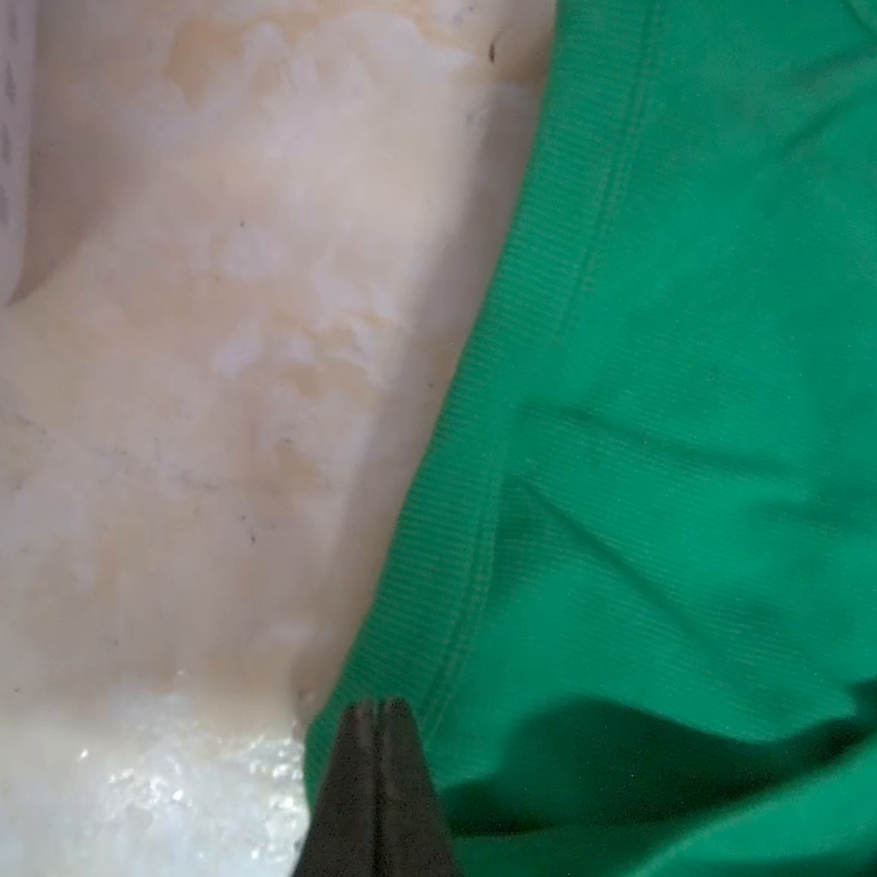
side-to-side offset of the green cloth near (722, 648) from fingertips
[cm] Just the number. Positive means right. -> 8.2
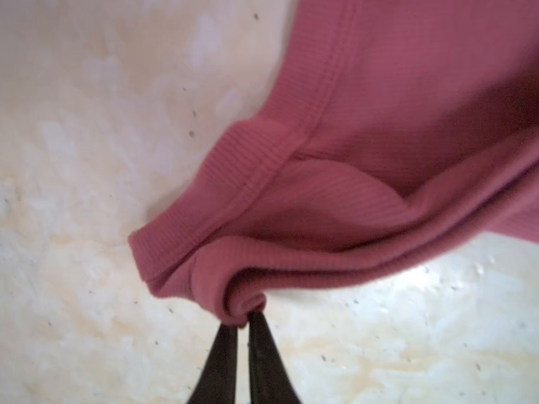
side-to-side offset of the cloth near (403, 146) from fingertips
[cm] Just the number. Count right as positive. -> 5.5
